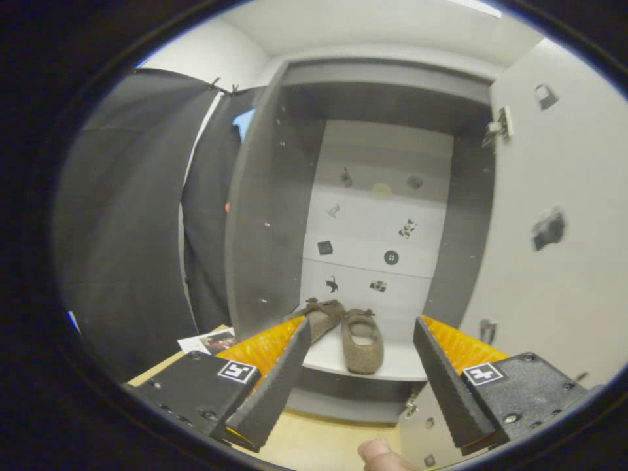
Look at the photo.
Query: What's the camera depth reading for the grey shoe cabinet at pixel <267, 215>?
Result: Looks like 0.381 m.
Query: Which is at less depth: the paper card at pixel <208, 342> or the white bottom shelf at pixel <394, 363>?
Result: The white bottom shelf is closer to the camera.
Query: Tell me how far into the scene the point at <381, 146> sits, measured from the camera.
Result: I'd say 0.508 m.
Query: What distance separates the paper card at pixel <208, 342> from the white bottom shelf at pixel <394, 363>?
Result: The distance is about 0.614 m.
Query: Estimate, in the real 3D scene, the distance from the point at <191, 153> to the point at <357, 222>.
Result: That's roughly 0.956 m.
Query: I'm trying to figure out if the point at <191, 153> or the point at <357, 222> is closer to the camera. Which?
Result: I'd say the point at <357, 222>.
